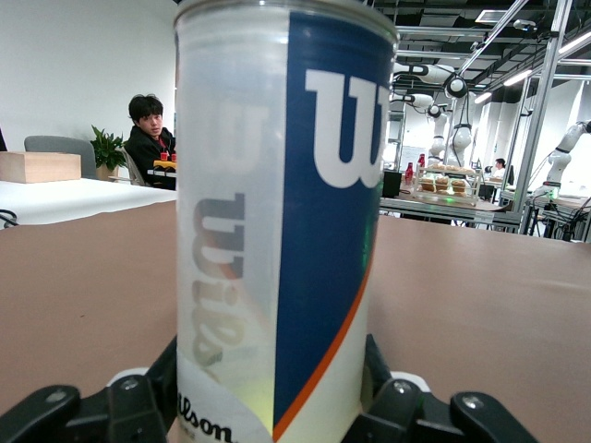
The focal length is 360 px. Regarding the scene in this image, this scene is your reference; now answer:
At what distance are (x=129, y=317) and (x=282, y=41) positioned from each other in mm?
341

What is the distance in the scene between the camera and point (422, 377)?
299 mm

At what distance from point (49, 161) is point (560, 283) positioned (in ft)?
4.86

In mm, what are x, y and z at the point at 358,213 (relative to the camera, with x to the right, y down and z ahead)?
(16, -3, 95)

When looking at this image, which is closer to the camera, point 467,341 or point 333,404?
point 333,404

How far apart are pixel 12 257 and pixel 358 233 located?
0.54 metres

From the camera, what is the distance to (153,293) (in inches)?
15.95

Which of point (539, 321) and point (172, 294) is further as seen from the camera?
point (539, 321)

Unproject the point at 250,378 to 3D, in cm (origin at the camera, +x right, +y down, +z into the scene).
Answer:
(-1.2, 4.0, 9.3)

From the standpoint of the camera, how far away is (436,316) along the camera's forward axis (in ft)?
1.40

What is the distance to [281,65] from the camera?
0.262ft

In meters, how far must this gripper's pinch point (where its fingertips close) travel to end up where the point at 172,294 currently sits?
0.28

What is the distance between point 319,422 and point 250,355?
0.03 metres

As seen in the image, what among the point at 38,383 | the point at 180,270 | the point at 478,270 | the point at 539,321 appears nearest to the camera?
the point at 180,270

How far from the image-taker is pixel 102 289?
1.329 ft

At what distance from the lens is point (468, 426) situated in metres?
0.09

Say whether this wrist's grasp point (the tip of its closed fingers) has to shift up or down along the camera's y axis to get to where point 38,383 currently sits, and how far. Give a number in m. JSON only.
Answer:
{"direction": "down", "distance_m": 0.047}

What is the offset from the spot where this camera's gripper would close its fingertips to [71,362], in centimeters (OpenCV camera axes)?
(-16.3, 4.3, 10.7)

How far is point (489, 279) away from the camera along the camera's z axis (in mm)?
590

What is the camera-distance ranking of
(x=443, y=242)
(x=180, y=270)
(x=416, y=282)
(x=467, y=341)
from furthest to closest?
(x=443, y=242) → (x=416, y=282) → (x=467, y=341) → (x=180, y=270)

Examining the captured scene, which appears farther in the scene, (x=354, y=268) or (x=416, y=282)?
(x=416, y=282)

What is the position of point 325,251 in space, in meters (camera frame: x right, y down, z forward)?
(0.007, 0.007, 0.091)

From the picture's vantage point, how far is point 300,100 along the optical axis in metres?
0.08

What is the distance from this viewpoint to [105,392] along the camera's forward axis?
113 mm

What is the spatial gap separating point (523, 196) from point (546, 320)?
4.782 ft

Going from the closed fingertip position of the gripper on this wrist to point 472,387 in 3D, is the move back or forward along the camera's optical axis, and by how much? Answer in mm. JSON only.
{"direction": "forward", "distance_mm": 127}

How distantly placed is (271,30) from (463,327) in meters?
0.41
